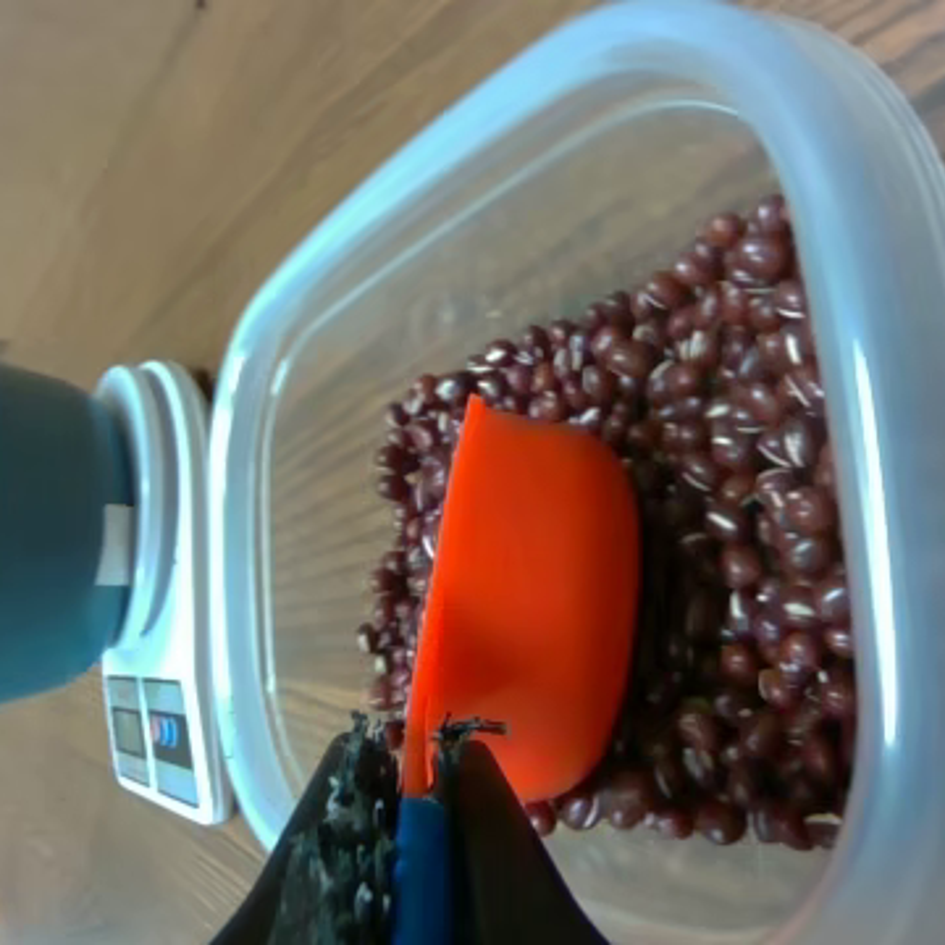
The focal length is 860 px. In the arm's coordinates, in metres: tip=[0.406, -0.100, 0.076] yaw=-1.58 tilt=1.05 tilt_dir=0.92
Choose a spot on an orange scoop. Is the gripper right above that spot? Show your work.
Orange scoop: at (528, 626)
Going straight down, the gripper lands at: (716, 733)
Offset right in the picture ~ -0.009 m
Offset up in the picture ~ 0.016 m
Picture right, in the arm's axes = (cos(yaw), sin(yaw)) = (cos(-1.58), sin(-1.58)) = (-0.009, -1.000)
Picture up, in the arm's axes = (-sin(yaw), cos(yaw)) = (1.000, -0.009)
Move = offset right * picture right + offset up * picture up = -0.009 * (-0.009, -1.000) + 0.016 * (1.000, -0.009) = (0.016, 0.009) m
Goal = tip + move = (0.406, -0.100) + (0.016, 0.009) = (0.422, -0.091) m
Distance to move = sqrt(0.016**2 + 0.009**2) = 0.018 m
Lined up (within 0.02 m)? 0.018 < 0.02, so yes
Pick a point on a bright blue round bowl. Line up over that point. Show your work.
Bright blue round bowl: at (38, 476)
Going straight down, the gripper lands at: (716, 733)
Offset right in the picture ~ -0.295 m
Offset up in the picture ~ 0.059 m
Picture right, in the arm's axes = (cos(yaw), sin(yaw)) = (cos(-1.58), sin(-1.58)) = (-0.009, -1.000)
Picture up, in the arm's axes = (-sin(yaw), cos(yaw)) = (1.000, -0.009)
Move = offset right * picture right + offset up * picture up = -0.295 * (-0.009, -1.000) + 0.059 * (1.000, -0.009) = (0.062, 0.294) m
Goal = tip + move = (0.406, -0.100) + (0.062, 0.294) = (0.468, 0.194) m
Distance to move = sqrt(0.062**2 + 0.294**2) = 0.300 m
Lined up before moving (within 0.02 m)? 0.300 >= 0.02, so no
